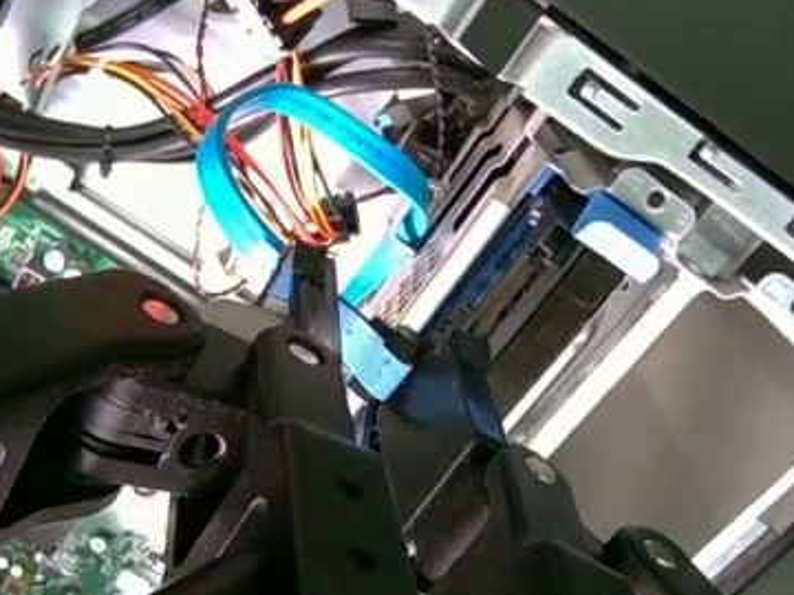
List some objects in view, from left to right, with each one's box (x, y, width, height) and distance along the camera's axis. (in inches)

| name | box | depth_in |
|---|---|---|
| blue plastic latch | [340, 300, 72, 101] | 5.9 |
| blue plastic latch | [573, 194, 89, 88] | 6.3 |

